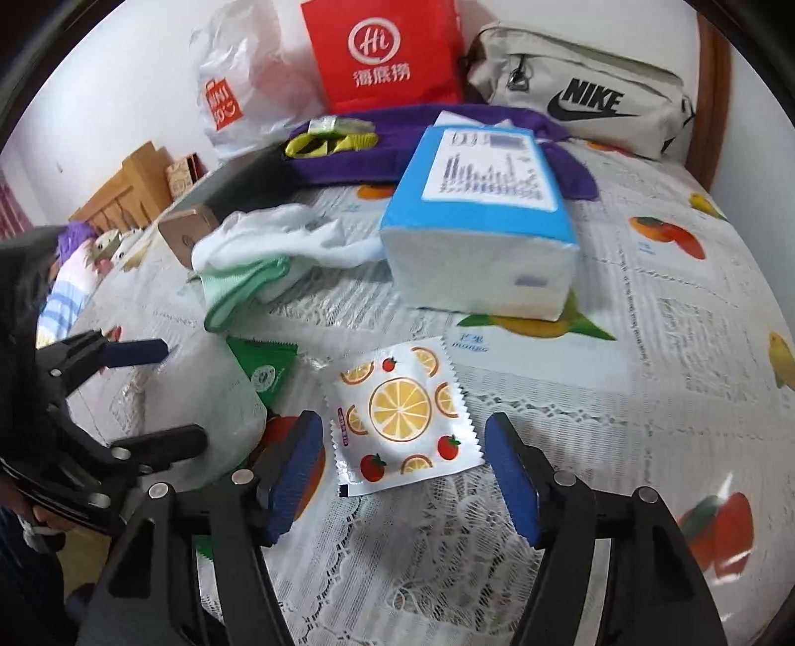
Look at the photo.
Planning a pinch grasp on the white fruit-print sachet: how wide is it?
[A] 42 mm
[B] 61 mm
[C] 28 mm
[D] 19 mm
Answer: [B]
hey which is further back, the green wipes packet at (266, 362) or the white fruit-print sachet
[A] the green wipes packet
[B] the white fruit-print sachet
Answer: [A]
